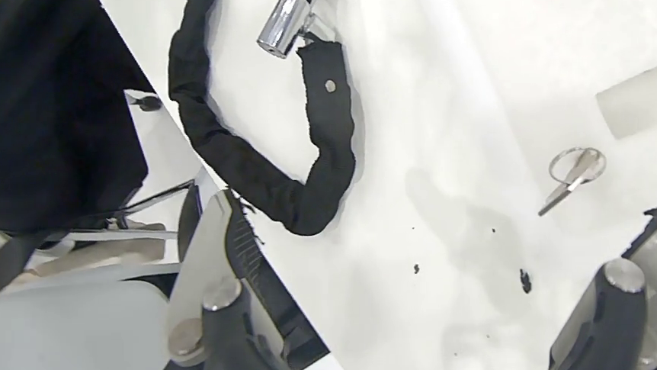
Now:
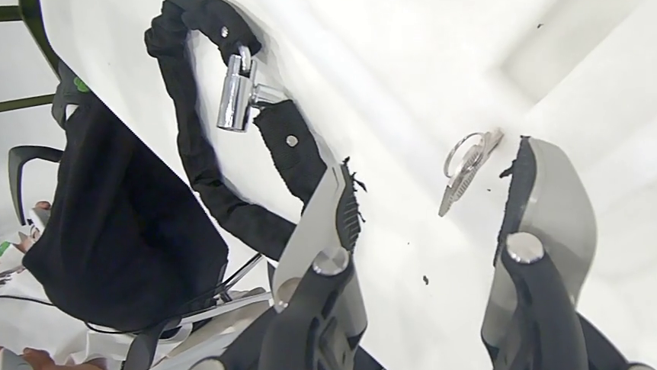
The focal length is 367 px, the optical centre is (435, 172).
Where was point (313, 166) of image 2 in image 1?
[343, 121]
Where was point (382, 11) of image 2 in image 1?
out of view
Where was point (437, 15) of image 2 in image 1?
[573, 26]
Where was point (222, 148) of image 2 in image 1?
[222, 64]
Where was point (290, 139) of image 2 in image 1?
[329, 84]
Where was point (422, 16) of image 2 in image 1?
[557, 21]
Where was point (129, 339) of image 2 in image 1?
[1, 239]
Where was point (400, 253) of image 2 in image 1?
[398, 235]
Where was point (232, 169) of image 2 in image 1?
[224, 91]
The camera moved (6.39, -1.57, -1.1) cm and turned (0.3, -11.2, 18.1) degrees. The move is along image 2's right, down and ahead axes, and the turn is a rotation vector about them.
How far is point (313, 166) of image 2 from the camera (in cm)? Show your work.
Match in image 1: (343, 121)
Lens distortion: small
Corrected for the turn = (343, 121) rotated by (-0.3, 11.2, -18.1) degrees = (405, 144)
Disparity in x = 405 - 313 = 92 px
Pixels from centre = 405 - 435 = -30 px
Depth = (focal length * move right - pixels from centre * move ahead) / disparity = (367 * 6.39 - (-30) * (-1.1)) / 92 = (2345.13 - 33) / 92 = 2312.13 / 92 = 25.1 cm
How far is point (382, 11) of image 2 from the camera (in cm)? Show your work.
Match in image 1: out of view, so can't triangulate
Depth ~ 16.3 cm
